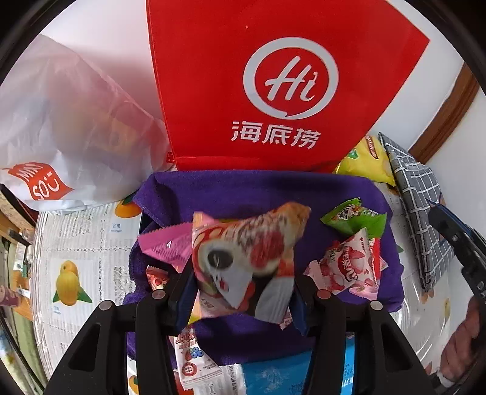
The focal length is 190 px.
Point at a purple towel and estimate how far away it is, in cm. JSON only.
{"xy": [169, 198], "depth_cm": 21.4}
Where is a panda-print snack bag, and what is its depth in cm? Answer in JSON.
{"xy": [243, 261], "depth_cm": 8.4}
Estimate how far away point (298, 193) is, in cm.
24.8
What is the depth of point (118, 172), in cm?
17.2
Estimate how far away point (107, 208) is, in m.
0.21
